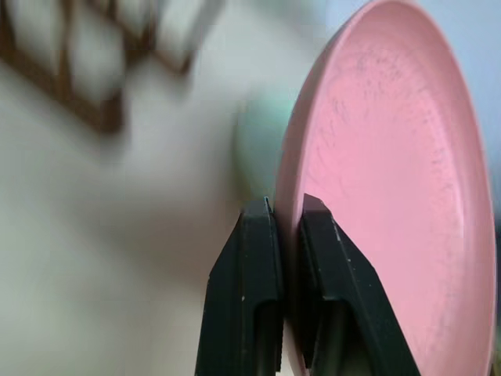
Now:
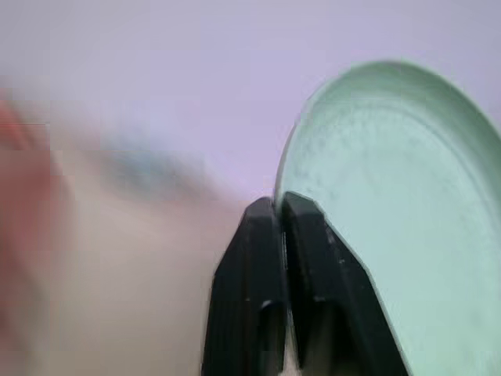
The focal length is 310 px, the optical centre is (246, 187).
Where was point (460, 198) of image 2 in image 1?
out of view
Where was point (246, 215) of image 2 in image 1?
on the gripper
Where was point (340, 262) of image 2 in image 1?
on the gripper
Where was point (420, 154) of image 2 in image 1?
out of view
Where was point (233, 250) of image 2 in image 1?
on the gripper
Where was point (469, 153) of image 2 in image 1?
out of view
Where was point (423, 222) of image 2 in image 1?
out of view
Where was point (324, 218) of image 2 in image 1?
on the gripper
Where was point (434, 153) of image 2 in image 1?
out of view
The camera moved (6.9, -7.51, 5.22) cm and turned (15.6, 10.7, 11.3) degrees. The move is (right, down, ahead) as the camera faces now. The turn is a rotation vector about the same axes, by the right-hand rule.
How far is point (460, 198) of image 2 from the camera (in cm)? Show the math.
Match in image 1: out of view, so can't triangulate
Depth by eye: about 17.6 cm
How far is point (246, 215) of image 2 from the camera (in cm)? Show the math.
Match in image 1: it moves with the camera, so can't triangulate
Depth by eye: about 7.8 cm
